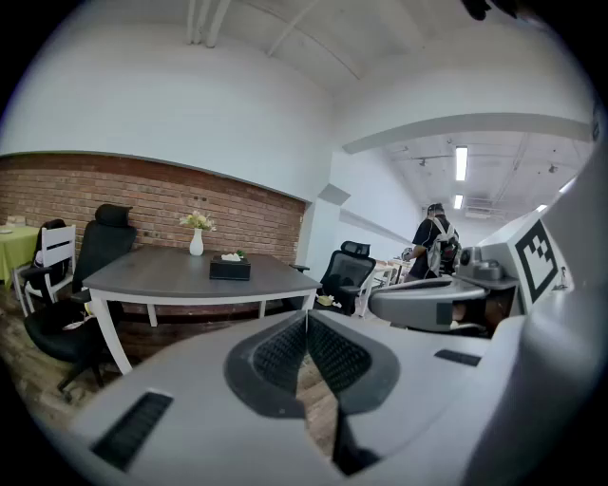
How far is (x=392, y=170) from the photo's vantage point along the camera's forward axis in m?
2.825

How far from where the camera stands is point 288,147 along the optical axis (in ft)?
4.210

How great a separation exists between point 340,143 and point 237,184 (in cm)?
121.0

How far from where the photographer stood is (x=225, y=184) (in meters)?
1.130

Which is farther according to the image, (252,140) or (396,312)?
(252,140)

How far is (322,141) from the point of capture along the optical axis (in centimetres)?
152.3

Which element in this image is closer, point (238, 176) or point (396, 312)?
point (396, 312)

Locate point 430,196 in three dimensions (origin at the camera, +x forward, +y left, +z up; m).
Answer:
(3.946, -4.440, 1.662)

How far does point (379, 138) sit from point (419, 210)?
17.600 ft

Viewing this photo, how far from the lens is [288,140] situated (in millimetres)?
1268

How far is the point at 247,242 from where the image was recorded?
1.345 metres

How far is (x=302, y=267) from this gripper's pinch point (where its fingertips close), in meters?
1.291

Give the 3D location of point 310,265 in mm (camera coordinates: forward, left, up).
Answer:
(1622, -67, -254)

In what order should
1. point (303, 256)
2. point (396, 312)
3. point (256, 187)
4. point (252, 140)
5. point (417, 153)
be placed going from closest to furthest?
point (396, 312) → point (252, 140) → point (256, 187) → point (303, 256) → point (417, 153)

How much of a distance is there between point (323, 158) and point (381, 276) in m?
2.646

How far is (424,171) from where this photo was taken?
275.0 centimetres

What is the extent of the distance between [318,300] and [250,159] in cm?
139.8

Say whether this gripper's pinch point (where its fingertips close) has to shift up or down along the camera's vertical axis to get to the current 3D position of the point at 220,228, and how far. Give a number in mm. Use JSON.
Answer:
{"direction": "up", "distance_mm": 187}

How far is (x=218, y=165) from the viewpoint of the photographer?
37.77 inches

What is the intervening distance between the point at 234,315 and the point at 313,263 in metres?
1.037

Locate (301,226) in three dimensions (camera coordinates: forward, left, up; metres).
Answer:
(1.696, 0.032, 0.200)

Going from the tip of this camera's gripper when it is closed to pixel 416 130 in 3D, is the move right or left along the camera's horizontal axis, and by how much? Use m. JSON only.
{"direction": "right", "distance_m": 0.978}

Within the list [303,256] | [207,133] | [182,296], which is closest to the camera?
[182,296]

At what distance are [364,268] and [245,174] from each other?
1394 mm

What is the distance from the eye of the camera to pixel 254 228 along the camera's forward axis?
136.6 centimetres

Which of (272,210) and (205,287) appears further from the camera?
(272,210)

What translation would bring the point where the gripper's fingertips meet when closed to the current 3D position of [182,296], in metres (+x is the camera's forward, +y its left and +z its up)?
(0.336, 0.484, -0.157)
